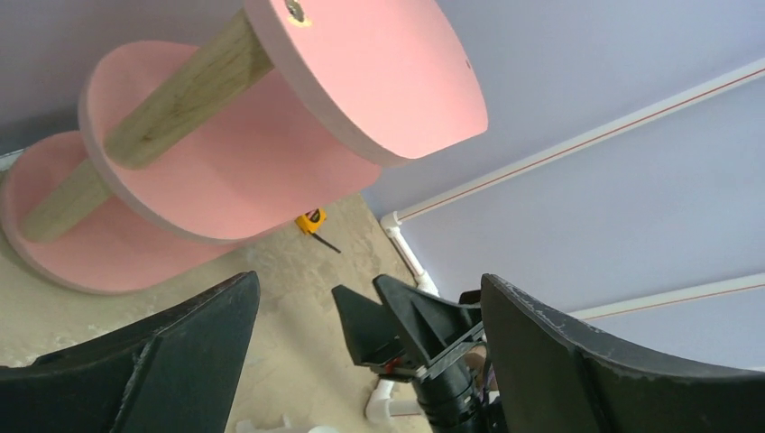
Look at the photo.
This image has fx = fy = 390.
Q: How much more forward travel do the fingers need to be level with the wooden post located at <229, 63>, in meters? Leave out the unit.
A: 0.110
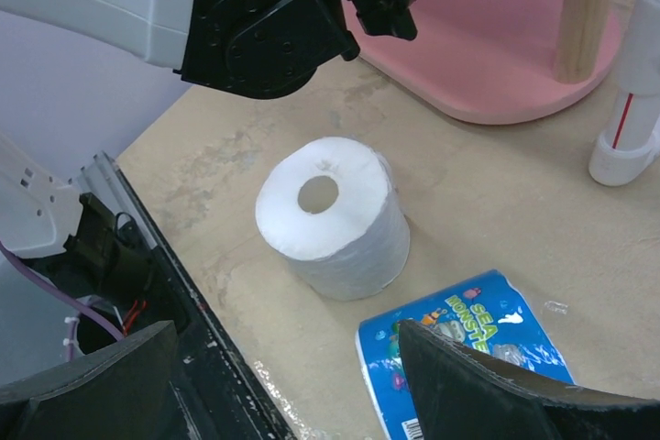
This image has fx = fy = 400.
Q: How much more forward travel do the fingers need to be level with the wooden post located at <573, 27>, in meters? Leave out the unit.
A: 0.258
